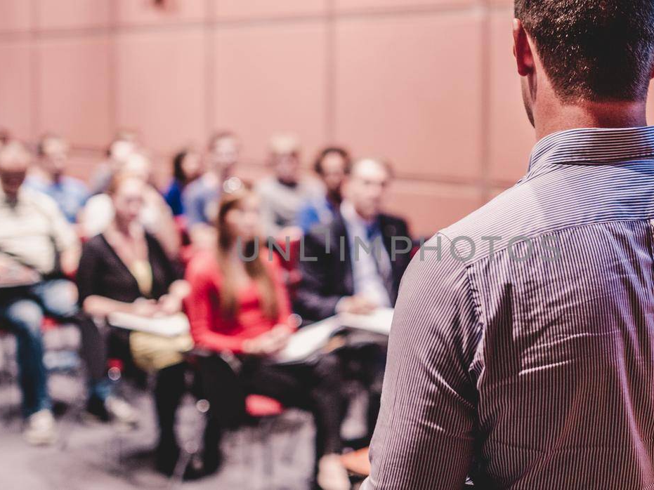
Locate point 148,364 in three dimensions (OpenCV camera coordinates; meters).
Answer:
(-0.80, 0.54, 4.16)

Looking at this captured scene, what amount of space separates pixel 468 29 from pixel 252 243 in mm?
2029

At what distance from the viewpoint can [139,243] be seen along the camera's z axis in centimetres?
487

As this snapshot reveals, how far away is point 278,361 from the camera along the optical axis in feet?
12.3

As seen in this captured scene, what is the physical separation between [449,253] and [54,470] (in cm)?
376

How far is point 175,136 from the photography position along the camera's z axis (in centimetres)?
764

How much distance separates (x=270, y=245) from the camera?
465cm

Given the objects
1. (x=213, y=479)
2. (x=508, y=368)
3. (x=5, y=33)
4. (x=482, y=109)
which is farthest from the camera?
(x=5, y=33)

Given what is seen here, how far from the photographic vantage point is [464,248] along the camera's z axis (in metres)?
0.93

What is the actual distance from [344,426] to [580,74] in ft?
13.0

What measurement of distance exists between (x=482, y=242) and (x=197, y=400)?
3363 millimetres

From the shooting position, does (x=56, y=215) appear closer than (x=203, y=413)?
No

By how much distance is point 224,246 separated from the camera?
13.6 ft

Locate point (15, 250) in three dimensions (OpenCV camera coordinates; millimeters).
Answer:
(-1734, 30, 5245)

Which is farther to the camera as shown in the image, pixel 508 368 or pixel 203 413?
pixel 203 413

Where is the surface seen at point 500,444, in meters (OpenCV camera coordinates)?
(0.18, 0.21, 0.94)

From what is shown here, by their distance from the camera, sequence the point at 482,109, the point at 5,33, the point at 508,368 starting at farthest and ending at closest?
1. the point at 5,33
2. the point at 482,109
3. the point at 508,368

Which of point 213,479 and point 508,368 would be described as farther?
point 213,479

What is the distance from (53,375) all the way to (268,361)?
95.7 inches

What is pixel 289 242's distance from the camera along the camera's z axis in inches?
204

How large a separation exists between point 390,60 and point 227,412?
2.96 m

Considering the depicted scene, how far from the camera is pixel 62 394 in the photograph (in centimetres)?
542

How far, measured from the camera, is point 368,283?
4.66 metres
